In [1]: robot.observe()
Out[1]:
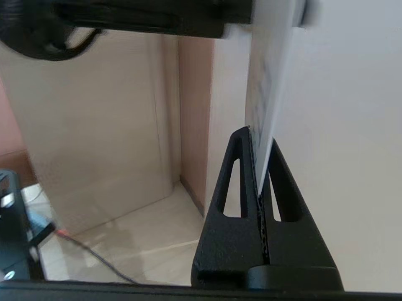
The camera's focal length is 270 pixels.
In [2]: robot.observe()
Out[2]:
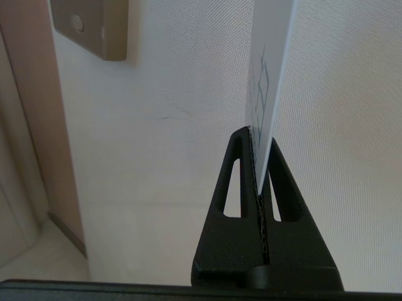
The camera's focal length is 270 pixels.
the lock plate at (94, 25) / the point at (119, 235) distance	34 cm
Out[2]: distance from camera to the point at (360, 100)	13 cm
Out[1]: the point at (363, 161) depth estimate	30 cm
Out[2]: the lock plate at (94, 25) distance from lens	21 cm
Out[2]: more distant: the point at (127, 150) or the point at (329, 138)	The point at (127, 150)
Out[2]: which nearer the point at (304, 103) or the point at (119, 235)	The point at (304, 103)
